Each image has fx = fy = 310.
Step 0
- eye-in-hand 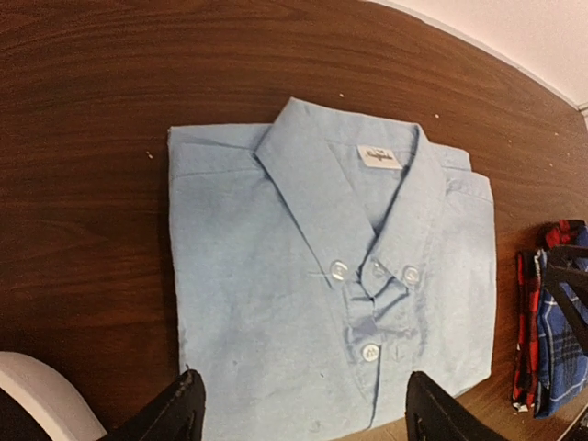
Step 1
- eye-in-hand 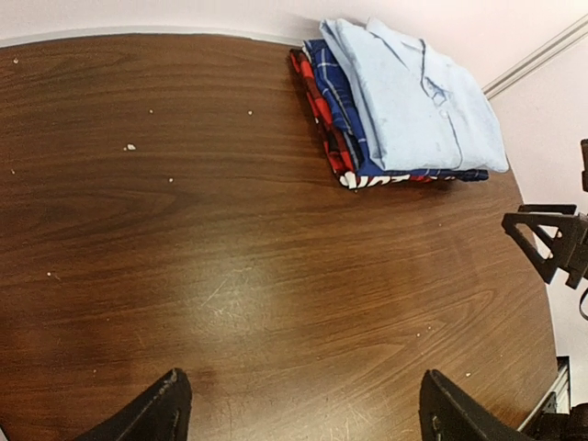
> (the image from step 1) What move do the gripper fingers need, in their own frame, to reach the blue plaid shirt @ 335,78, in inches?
right 1.4in, then up 4.4in, then forward 12.6in
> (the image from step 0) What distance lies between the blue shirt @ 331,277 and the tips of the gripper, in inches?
4.0in
